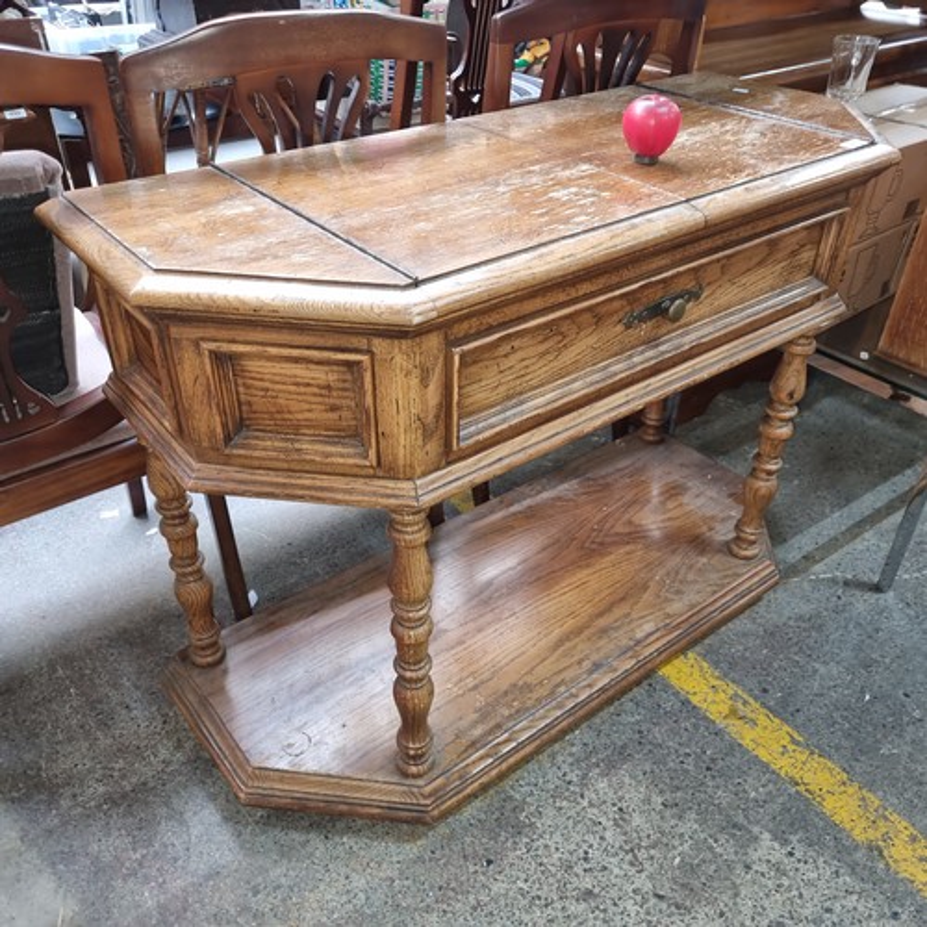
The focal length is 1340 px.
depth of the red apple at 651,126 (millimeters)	1681
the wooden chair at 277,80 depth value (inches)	71.7
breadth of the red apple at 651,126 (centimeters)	7.2
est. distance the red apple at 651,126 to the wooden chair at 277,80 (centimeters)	51.7
